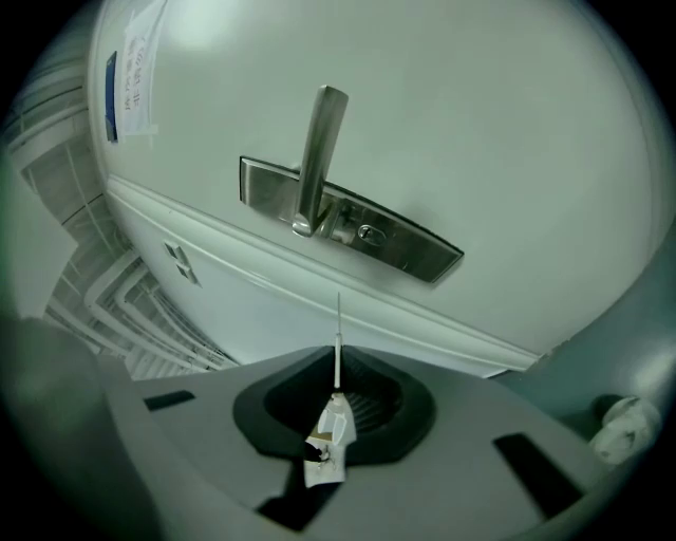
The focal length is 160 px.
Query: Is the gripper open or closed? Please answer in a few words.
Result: It appears to be closed.
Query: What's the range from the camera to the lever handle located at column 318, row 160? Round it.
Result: 10 cm
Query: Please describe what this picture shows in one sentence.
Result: A wide-angle, fisheye view shows a pale door with a metallic lever handle on a long plate, with a thin, pointed white tool extending from the grey device at the bottom of the view.
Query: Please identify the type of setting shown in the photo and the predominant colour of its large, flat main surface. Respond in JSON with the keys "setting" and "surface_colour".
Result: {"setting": "indoors, facing a door", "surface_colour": "white"}
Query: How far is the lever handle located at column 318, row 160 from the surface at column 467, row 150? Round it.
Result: 15 cm
